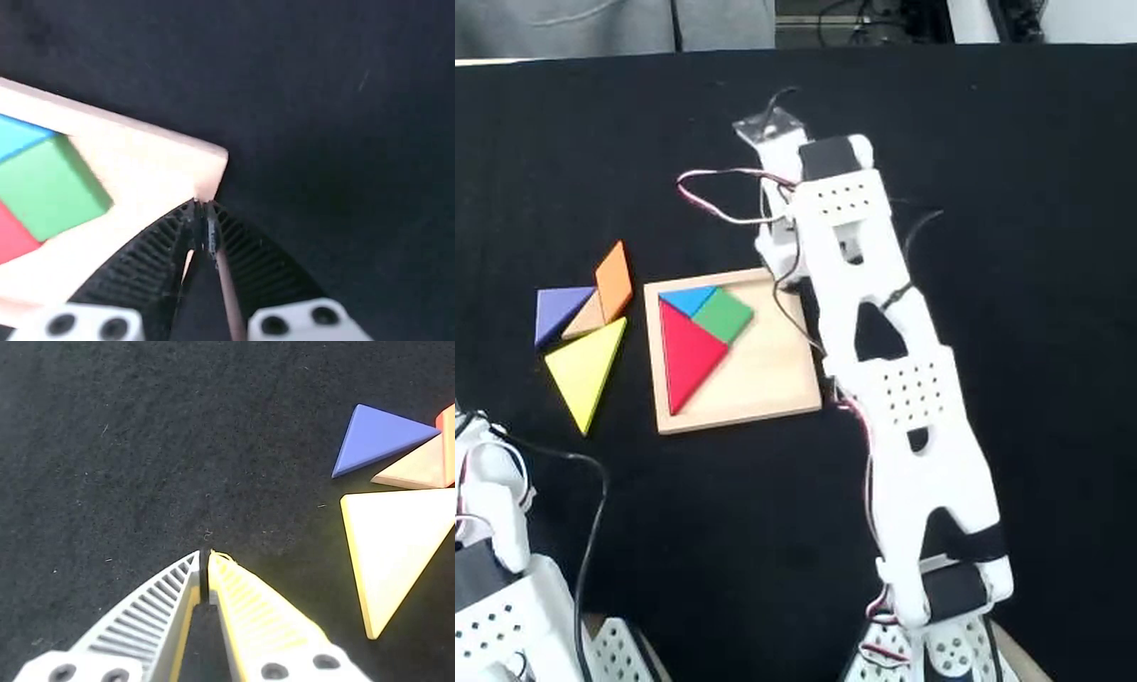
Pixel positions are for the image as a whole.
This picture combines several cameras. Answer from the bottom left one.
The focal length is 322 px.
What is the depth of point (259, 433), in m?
0.18
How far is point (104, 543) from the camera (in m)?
0.16
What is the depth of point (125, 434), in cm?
18.2
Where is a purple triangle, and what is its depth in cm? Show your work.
Position in the image: (376, 437)
Opposite edges: (366, 405), (386, 457)
Apparent span = √((386 - 366)² + (457 - 405)²) = 56 px
Actual span ≈ 3.0 cm
Depth = focal length × actual span / apparent span = 322 × 3.0 / 56 = 17.2 cm
